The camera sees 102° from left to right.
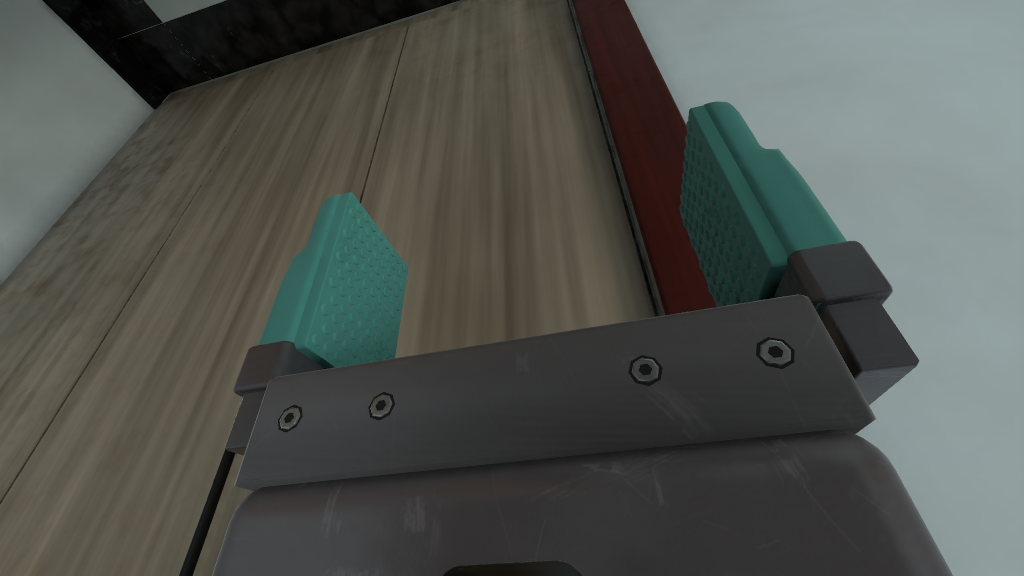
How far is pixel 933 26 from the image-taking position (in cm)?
54.1

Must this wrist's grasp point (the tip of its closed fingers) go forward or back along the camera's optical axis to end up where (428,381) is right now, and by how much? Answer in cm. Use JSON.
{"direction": "back", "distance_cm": 5.8}

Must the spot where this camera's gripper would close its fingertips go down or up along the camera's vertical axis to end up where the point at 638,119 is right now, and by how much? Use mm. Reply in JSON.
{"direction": "up", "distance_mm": 194}

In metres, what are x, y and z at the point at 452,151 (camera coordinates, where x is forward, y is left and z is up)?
(0.657, 0.094, 0.216)

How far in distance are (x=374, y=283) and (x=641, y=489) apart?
0.321ft

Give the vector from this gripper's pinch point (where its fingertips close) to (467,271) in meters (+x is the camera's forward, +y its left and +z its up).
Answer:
(0.372, 0.057, -0.007)

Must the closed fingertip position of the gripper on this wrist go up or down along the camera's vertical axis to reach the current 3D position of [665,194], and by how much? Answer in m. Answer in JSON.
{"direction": "up", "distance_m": 0.076}

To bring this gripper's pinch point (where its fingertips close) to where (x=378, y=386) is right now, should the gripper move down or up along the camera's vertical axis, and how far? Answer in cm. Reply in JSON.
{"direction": "down", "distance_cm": 4.4}

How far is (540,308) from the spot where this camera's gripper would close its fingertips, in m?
0.320

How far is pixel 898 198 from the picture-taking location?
1.348ft

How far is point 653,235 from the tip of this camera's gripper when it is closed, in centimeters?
33.3

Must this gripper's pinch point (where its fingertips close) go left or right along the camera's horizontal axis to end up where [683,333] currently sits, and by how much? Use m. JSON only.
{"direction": "right", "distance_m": 0.023}

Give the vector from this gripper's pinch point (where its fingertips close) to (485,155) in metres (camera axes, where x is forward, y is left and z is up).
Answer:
(0.499, 0.044, 0.174)

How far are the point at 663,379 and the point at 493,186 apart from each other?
54.6cm

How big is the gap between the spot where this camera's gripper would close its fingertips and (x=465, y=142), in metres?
0.577

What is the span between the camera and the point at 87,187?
948mm

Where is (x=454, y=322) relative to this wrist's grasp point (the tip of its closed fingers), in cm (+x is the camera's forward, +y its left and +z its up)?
(33.3, 6.7, -6.5)

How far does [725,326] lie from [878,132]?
58.0 centimetres

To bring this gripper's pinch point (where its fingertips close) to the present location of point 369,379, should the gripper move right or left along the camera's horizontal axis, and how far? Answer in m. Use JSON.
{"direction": "left", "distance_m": 0.029}

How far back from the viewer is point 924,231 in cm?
38.4
